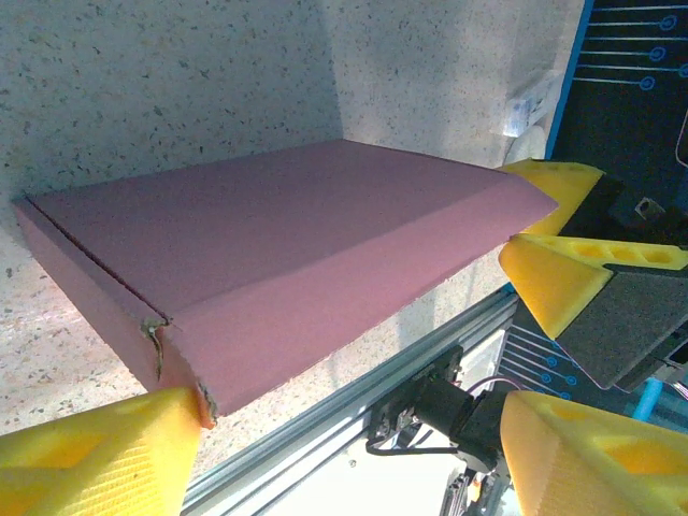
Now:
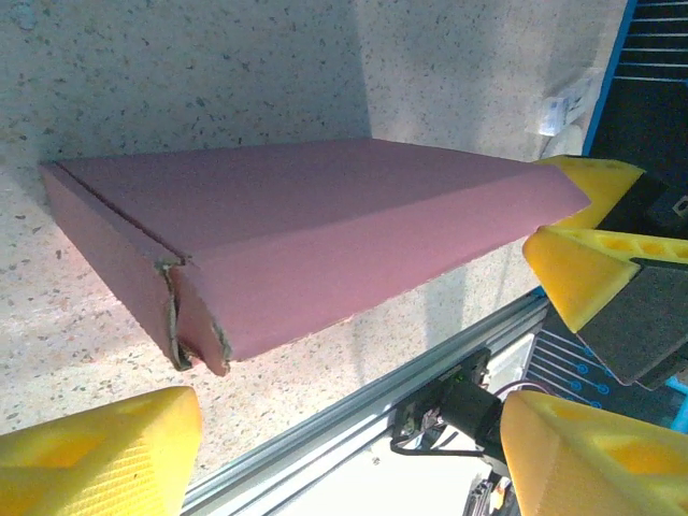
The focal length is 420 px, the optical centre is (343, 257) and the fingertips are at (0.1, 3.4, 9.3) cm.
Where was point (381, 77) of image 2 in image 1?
[344, 83]
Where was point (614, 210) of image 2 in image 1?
[579, 210]
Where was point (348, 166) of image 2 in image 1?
[321, 185]
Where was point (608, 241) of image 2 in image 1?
[580, 248]
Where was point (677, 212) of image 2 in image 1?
[639, 212]
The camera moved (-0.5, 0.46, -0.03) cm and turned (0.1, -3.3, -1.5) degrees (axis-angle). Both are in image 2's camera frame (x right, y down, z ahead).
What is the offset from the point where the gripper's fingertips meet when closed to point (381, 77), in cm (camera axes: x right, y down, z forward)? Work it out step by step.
In image 1: (344, 83)
Lens distortion: small
Without the rotation = (344, 83) rotated by (-0.1, 3.3, 1.5) degrees = (373, 84)
Parallax in x = 373 - 381 = -8 px, too small to triangulate
Estimated depth ~ 28.5 cm
Right of the camera = (x - centre x) * depth / focal length = (381 - 343) * 28.5 / 420 = 2.6 cm
Down from the camera = (y - centre y) * depth / focal length = (77 - 257) * 28.5 / 420 = -12.2 cm
Offset = (right, down, depth) - fingertips = (2.6, -12.2, 28.5) - (0.1, 3.4, 9.3) = (2.5, -15.6, 19.2) cm
Between the fingers? no
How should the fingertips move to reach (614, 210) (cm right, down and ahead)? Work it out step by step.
In image 1: (579, 210)
Lens distortion: small
Without the rotation = (579, 210) rotated by (-0.1, 3.3, 1.5) degrees = (613, 216)
Parallax in y = 216 - 210 = 6 px, too small to triangulate
Estimated depth ~ 22.7 cm
Right of the camera ~ 14.8 cm
Down from the camera ~ -2.6 cm
Offset = (right, down, depth) - fingertips = (14.8, -2.6, 22.7) - (0.1, 3.4, 9.3) = (14.7, -6.0, 13.4) cm
Between the fingers? no
